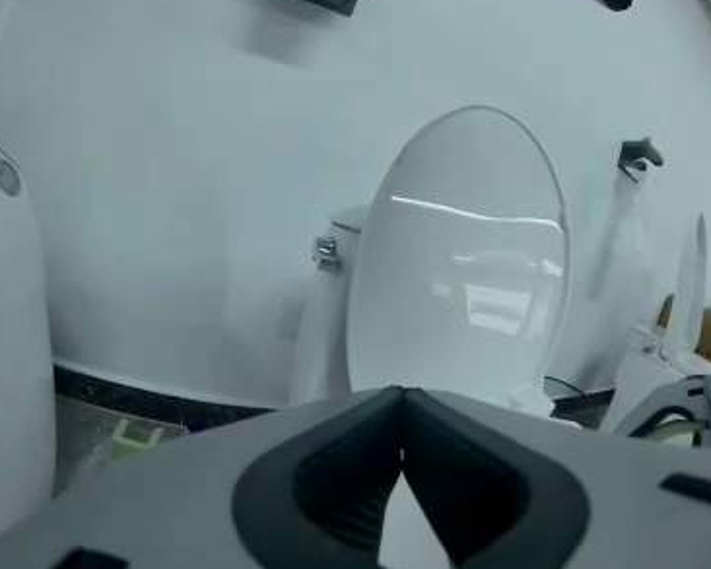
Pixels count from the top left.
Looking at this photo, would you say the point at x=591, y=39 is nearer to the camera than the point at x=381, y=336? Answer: no
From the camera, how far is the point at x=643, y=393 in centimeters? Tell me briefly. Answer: Estimated at 69.5 cm.
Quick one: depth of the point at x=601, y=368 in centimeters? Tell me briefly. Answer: Looks like 104.4 cm.
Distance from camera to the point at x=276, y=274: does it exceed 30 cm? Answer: yes
